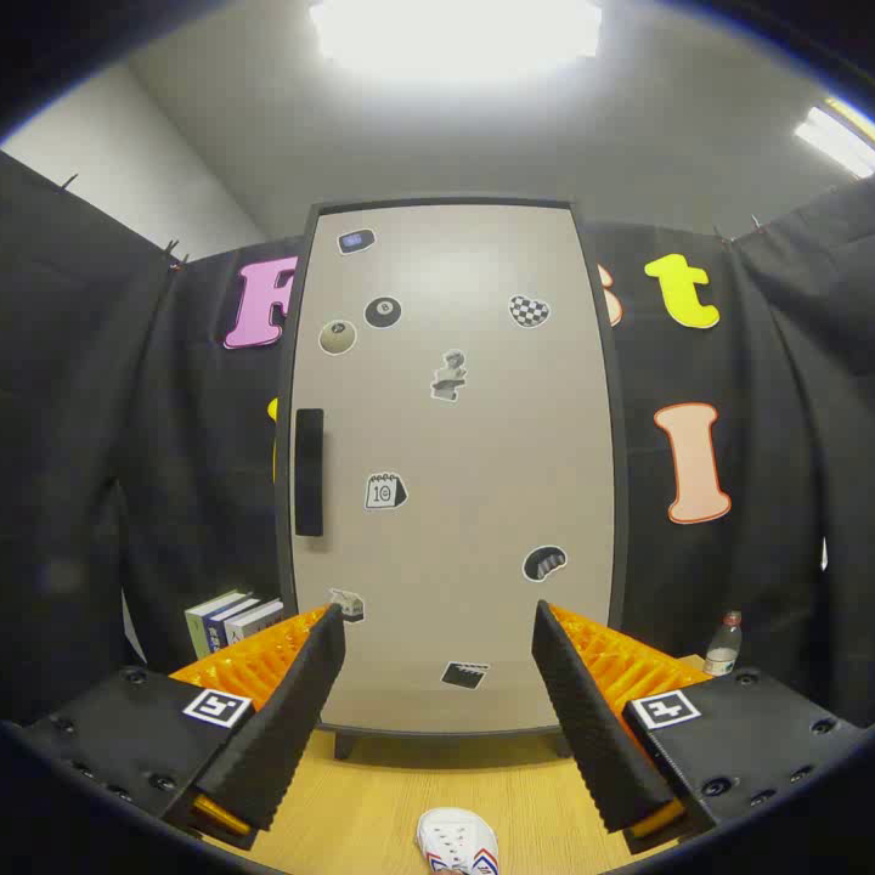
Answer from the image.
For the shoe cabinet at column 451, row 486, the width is 34.8 cm.
